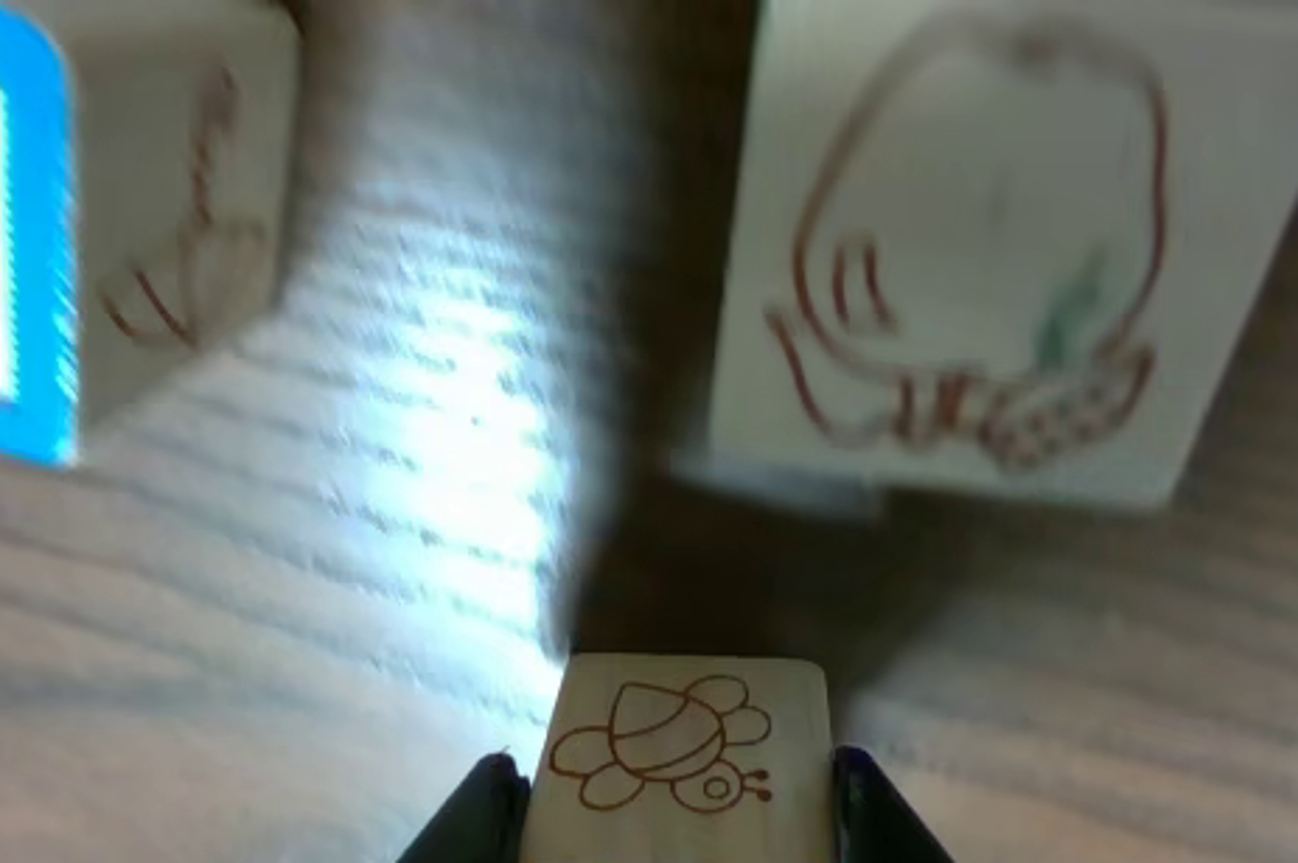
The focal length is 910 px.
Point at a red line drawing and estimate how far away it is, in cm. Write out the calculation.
Location: (674, 729)
Edge pixels: (553, 745), (744, 745)
Apparent size = 744 − 553 = 191 px
Real size ≈ 1.9 cm
Depth = focal length × real size ÷ apparent size = 910 × 1.9 ÷ 191 = 9.1 cm
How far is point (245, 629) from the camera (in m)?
0.109
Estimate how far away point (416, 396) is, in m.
0.091
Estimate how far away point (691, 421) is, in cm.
8.9
